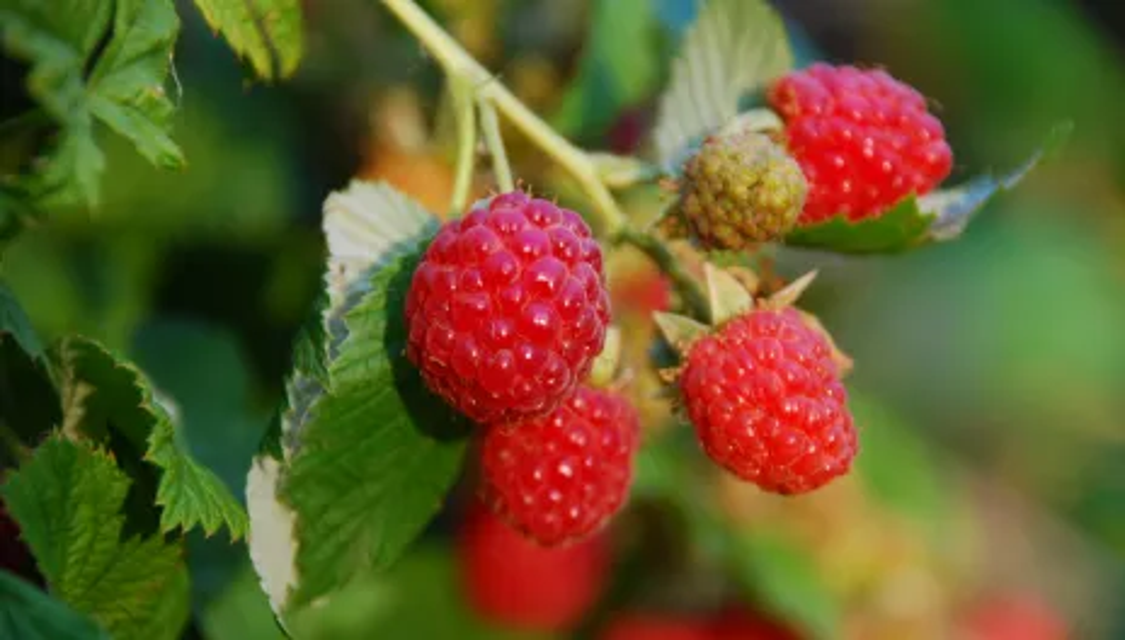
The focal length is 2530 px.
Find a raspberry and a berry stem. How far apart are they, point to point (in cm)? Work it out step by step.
Raspberry: at (507, 309), depth ≈ 21.0 cm
Berry stem: at (464, 141), depth ≈ 23.3 cm
Difference in the image plane ≈ 1.6 cm
Depth difference = 23.3 − 21.0 = 2.3 cm
Total distance = √(difference in the image plane² + depth difference²) = √(1.6² + 2.3²) = 2.8 cm
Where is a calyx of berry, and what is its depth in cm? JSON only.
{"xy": [740, 304], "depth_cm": 22.9}
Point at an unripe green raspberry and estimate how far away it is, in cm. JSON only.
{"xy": [743, 190], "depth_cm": 22.0}
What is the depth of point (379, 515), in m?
0.225
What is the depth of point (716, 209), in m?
0.223
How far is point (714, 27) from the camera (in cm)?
25.7
